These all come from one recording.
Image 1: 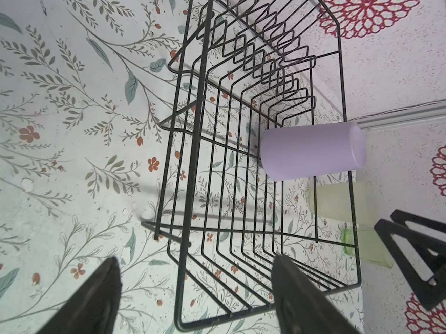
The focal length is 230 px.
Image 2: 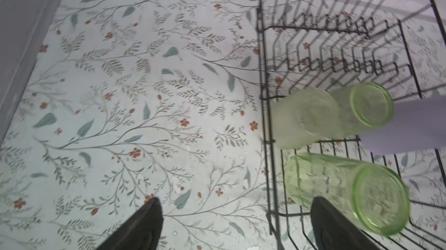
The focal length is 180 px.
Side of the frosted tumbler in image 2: right.
